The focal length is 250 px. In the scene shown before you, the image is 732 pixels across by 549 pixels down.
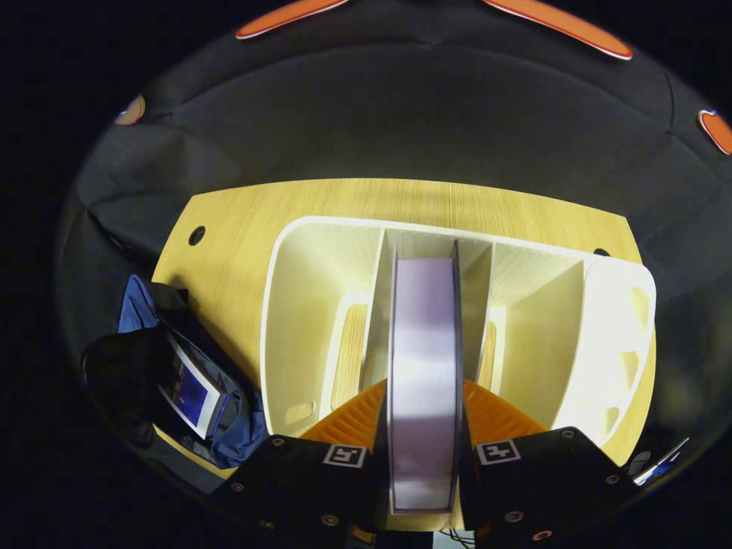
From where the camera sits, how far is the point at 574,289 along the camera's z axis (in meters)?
0.147

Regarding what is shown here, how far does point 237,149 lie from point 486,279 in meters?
0.451

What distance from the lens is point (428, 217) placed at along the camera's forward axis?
1.270 ft

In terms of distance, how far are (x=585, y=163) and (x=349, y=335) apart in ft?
1.499

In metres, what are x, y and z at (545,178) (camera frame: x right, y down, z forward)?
(0.287, -0.188, 0.297)

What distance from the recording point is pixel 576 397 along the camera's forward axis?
0.118 m

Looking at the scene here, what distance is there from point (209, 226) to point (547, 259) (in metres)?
0.630

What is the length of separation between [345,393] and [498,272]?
277mm

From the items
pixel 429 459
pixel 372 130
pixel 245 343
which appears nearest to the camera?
pixel 429 459

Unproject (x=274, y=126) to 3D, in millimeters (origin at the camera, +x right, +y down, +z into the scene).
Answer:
(-149, -243, 283)

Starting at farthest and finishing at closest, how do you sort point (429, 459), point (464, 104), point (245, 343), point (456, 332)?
point (245, 343), point (464, 104), point (456, 332), point (429, 459)

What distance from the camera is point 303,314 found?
0.868 ft

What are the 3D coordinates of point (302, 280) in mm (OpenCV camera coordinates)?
(-67, 6, 250)

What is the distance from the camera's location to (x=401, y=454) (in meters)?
0.087

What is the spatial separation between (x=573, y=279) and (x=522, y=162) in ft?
0.796

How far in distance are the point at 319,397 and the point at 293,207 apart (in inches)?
14.80

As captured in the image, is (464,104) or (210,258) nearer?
(464,104)

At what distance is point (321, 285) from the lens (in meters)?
0.292

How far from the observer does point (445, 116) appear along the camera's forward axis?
22.8cm

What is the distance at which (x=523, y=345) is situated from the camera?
0.753 ft

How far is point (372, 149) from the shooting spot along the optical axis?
336 millimetres

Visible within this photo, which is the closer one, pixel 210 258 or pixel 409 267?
pixel 409 267

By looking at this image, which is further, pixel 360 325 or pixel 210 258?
pixel 210 258
